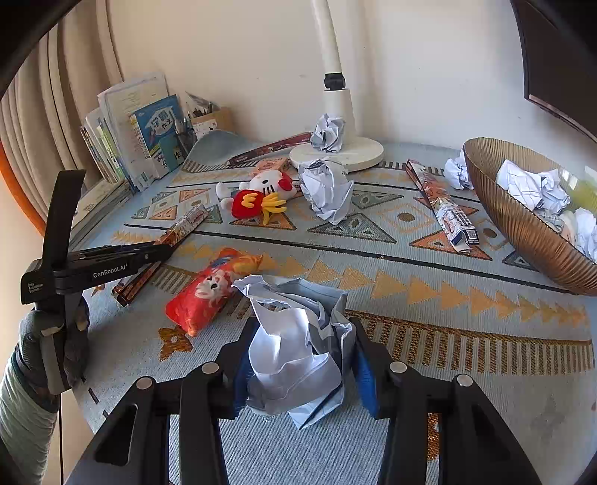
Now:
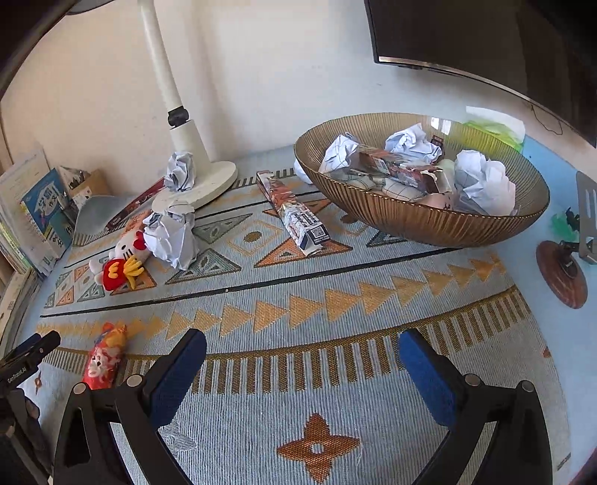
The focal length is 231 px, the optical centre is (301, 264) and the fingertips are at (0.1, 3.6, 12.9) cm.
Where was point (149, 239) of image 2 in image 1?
[310, 181]
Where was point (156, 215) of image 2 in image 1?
[319, 162]
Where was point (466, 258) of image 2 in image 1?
[567, 302]
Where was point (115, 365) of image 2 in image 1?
[231, 294]
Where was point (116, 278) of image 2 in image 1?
[251, 208]
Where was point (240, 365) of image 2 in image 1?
[389, 331]
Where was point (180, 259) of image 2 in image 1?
[337, 212]
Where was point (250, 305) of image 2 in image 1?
[404, 278]
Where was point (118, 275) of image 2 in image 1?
[254, 206]
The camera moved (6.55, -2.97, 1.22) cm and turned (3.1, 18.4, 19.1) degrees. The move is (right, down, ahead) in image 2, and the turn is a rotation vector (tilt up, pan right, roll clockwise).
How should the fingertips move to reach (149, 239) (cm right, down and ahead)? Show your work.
In image 1: (310, 181)
Lens distortion: too large to triangulate
Depth ≈ 18.5 cm
Right of the camera ≈ -14.5 cm
Down from the camera ≈ -2.4 cm
From the fingertips = (right, down, depth) − fingertips = (-14.5, -2.4, 18.5) − (0.1, 3.6, 12.9) = (-14.6, -6.0, 5.6) cm
If I closed now, would that point be between the fingertips? no
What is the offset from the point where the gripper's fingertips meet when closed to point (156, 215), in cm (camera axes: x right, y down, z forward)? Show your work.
In image 1: (319, 162)
Lens distortion: too large to triangulate
Depth ≈ 19.6 cm
Right of the camera ≈ -14.6 cm
Down from the camera ≈ -4.9 cm
From the fingertips = (right, down, depth) − fingertips = (-14.6, -4.9, 19.6) − (0.1, 3.6, 12.9) = (-14.7, -8.5, 6.7) cm
If I closed now, would that point be between the fingertips? no
